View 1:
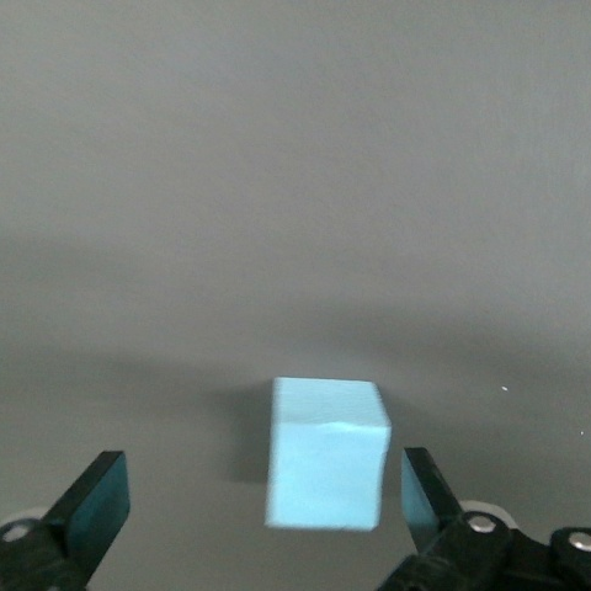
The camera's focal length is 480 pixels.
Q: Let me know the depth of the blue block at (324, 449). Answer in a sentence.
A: The blue block at (324, 449) appears at a camera distance of 230 mm.
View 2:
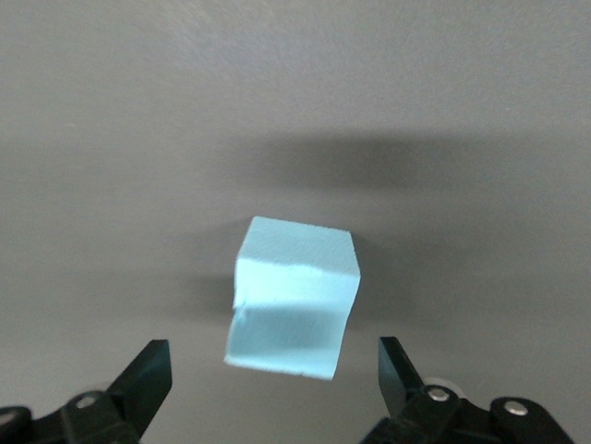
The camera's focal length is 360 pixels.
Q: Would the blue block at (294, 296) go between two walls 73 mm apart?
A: Yes
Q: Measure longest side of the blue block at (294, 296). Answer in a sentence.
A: The estimate for the length of the blue block at (294, 296) is 80 mm.
